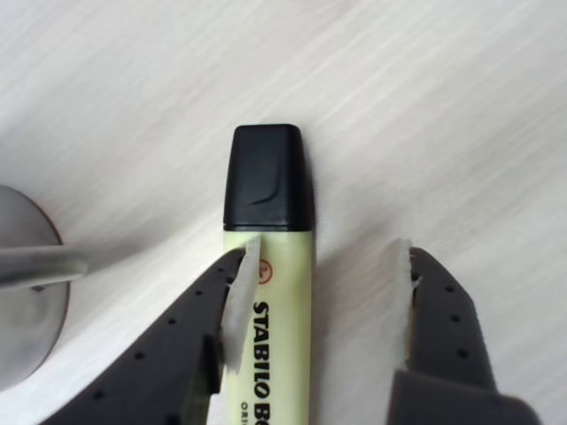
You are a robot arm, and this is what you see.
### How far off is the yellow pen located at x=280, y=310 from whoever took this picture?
About 13.2 cm.

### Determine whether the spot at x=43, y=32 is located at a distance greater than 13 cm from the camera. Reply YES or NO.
YES.

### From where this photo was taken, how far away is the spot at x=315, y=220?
About 14.8 cm.

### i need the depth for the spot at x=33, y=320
About 16.7 cm.

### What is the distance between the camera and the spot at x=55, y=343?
About 17.8 cm.

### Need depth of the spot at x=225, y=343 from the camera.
About 8.1 cm.

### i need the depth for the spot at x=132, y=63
About 16.5 cm.

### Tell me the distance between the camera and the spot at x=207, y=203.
About 15.8 cm.

